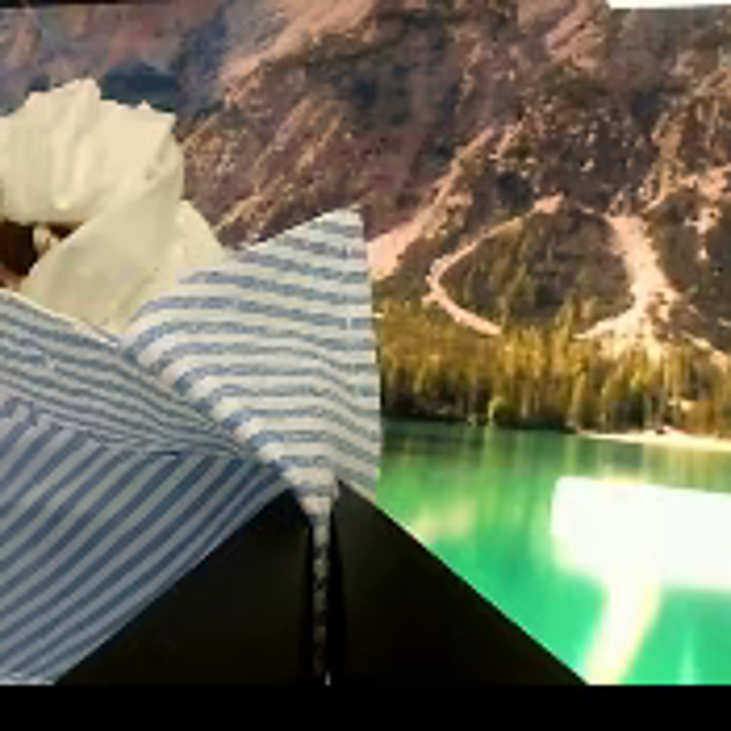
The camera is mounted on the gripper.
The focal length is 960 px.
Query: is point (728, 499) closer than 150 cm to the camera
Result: yes
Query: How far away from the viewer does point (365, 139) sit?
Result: 85.2 cm
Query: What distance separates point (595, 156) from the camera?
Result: 78.8 cm
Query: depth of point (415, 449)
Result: 69.5 cm
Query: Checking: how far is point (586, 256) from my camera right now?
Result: 74.3 cm
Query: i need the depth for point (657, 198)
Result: 75.5 cm
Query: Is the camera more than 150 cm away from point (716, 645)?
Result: no
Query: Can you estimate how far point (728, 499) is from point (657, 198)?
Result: 24.8 cm
